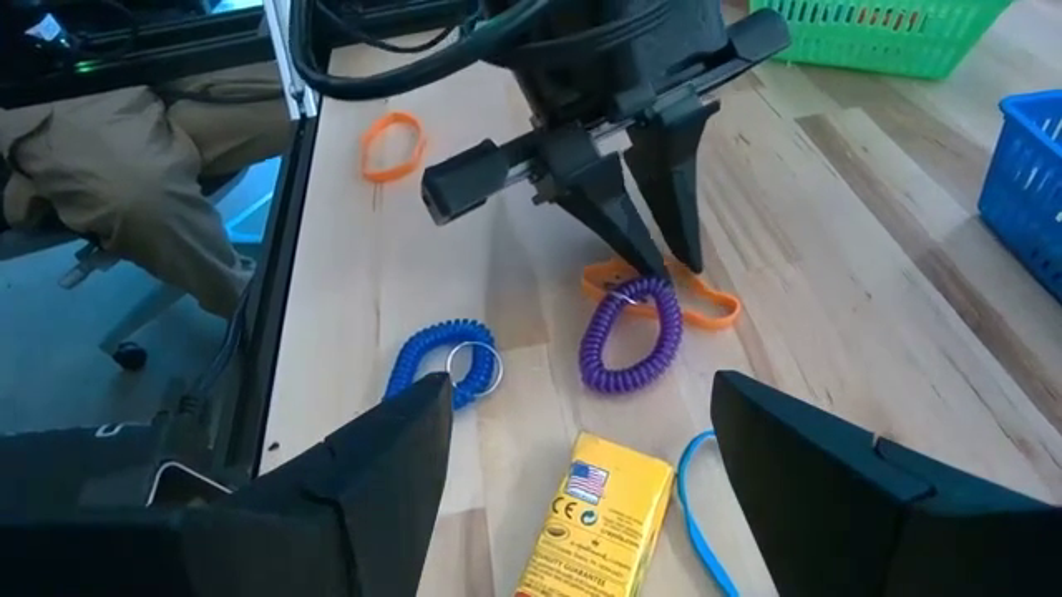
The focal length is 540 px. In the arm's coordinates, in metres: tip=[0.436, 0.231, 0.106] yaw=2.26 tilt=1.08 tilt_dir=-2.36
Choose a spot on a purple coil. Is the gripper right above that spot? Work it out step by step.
Purple coil: pixel (606, 380)
Spot straight below the gripper: (623, 537)
Gap right in the image: about -0.001 m
Gap up in the image: about 0.066 m
Image right, in the arm's axes = (cos(yaw), sin(yaw)) = (cos(2.26), sin(2.26)) = (-0.636, 0.772)
Image up, in the arm's axes = (-sin(yaw), cos(yaw)) = (-0.772, -0.636)
Move = gap right * image right + gap up * image up = -0.001 * (-0.636, 0.772) + 0.066 * (-0.772, -0.636) = (-0.050, -0.043) m
Goal = tip + move = (0.436, 0.231) + (-0.050, -0.043) = (0.386, 0.188) m
Distance to move = sqrt((-0.050)^2 + (-0.043)^2) = 0.066 m
Lined up (within 0.02 m)? 0.066 >= 0.02, so no
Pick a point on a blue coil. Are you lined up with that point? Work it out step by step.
Blue coil: pixel (462, 330)
Spot straight below the gripper: (623, 537)
Gap right in the image: about -0.066 m
Gap up in the image: about 0.096 m
Image right, in the arm's axes = (cos(yaw), sin(yaw)) = (cos(2.26), sin(2.26)) = (-0.636, 0.772)
Image up, in the arm's axes = (-sin(yaw), cos(yaw)) = (-0.772, -0.636)
Move = gap right * image right + gap up * image up = -0.066 * (-0.636, 0.772) + 0.096 * (-0.772, -0.636) = (-0.032, -0.112) m
Goal = tip + move = (0.436, 0.231) + (-0.032, -0.112) = (0.404, 0.119) m
Distance to move = sqrt((-0.032)^2 + (-0.112)^2) = 0.116 m
Lined up (within 0.02 m)? 0.116 >= 0.02, so no
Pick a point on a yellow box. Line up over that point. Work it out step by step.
Yellow box: pixel (594, 544)
Spot straight below the gripper: (623, 537)
Gap right in the image: about -0.010 m
Gap up in the image: about -0.002 m
Image right, in the arm's axes = (cos(yaw), sin(yaw)) = (cos(2.26), sin(2.26)) = (-0.636, 0.772)
Image up, in the arm's axes = (-sin(yaw), cos(yaw)) = (-0.772, -0.636)
Move = gap right * image right + gap up * image up = -0.010 * (-0.636, 0.772) + (-0.002) * (-0.772, -0.636) = (0.008, -0.006) m
Goal = tip + move = (0.436, 0.231) + (0.008, -0.006) = (0.444, 0.225) m
Distance to move = sqrt(0.008^2 + (-0.006)^2) = 0.010 m
Already lined up (within 0.02 m)? 0.010 < 0.02, so yes
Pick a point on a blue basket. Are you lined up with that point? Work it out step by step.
Blue basket: pixel (1019, 204)
Spot straight below the gripper: (623, 537)
Gap right in the image: about 0.194 m
Gap up in the image: about 0.134 m
Image right, in the arm's axes = (cos(yaw), sin(yaw)) = (cos(2.26), sin(2.26)) = (-0.636, 0.772)
Image up, in the arm's axes = (-sin(yaw), cos(yaw)) = (-0.772, -0.636)
Move = gap right * image right + gap up * image up = 0.194 * (-0.636, 0.772) + 0.134 * (-0.772, -0.636) = (-0.227, 0.065) m
Goal = tip + move = (0.436, 0.231) + (-0.227, 0.065) = (0.209, 0.296) m
Distance to move = sqrt((-0.227)^2 + 0.065^2) = 0.236 m
Lined up (within 0.02 m)? 0.236 >= 0.02, so no
